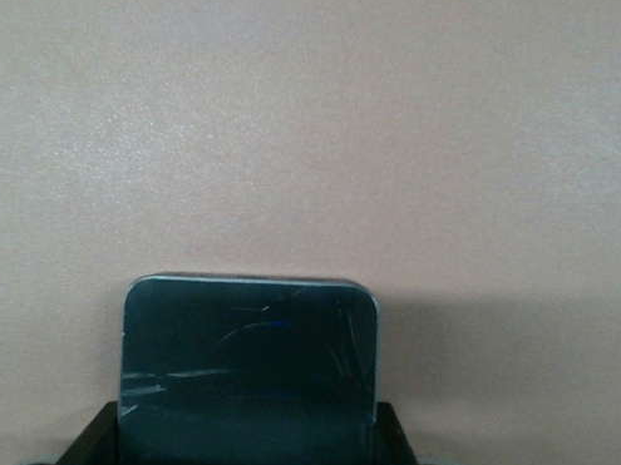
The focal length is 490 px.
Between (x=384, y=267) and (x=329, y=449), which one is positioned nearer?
(x=329, y=449)

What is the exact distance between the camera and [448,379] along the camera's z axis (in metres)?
0.15

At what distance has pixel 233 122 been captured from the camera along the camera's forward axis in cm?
14.9

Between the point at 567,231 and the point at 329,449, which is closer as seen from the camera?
the point at 329,449

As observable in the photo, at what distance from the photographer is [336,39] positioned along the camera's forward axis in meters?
0.15

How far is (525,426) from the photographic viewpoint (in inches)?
6.07

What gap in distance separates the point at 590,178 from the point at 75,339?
0.17 m

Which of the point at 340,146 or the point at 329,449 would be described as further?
the point at 340,146

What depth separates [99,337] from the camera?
0.14m

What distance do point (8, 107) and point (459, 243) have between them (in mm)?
145

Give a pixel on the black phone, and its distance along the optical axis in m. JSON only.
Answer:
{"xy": [250, 356], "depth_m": 0.131}

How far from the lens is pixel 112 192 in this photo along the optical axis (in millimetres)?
145

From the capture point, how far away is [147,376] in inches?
5.08

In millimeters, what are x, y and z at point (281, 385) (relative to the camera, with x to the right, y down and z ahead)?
(-8, 42, 131)

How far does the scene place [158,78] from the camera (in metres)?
0.15

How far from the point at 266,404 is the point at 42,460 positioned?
0.245 ft

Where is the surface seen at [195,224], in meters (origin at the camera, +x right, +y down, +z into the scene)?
(-0.035, -0.002, 0.147)

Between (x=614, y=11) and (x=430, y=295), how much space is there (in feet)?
0.35
